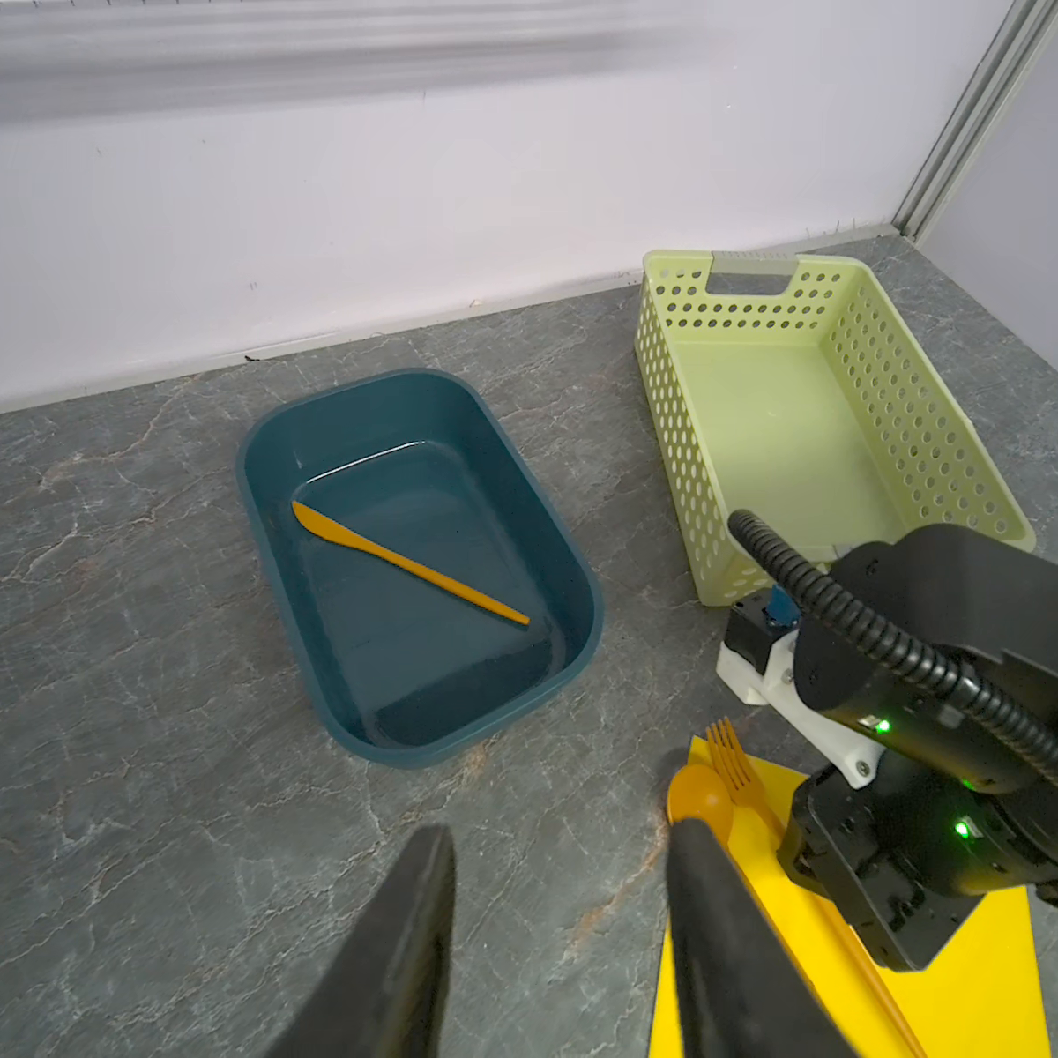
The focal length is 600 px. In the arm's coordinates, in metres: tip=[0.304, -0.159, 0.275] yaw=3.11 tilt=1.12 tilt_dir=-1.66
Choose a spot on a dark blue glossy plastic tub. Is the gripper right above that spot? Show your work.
Dark blue glossy plastic tub: pixel (395, 453)
Where the gripper would land: (492, 967)
Offset right in the image ≈ -0.089 m
Offset up in the image ≈ 0.304 m
Image right, in the arm's axes = (cos(yaw), sin(yaw)) = (cos(3.11), sin(3.11)) = (-1.000, 0.032)
Image up, in the arm's axes = (-sin(yaw), cos(yaw)) = (-0.032, -1.000)
Move = offset right · image right + offset up · image up = -0.089 · (-1.000, 0.032) + 0.304 · (-0.032, -1.000) = (0.079, -0.307) m
New position = tip + move = (0.304, -0.159) + (0.079, -0.307) = (0.383, -0.466) m
Distance to move = √(0.079² + (-0.307)²) = 0.317 m
Lined up (within 0.02 m)? 0.317 ≥ 0.02, so no
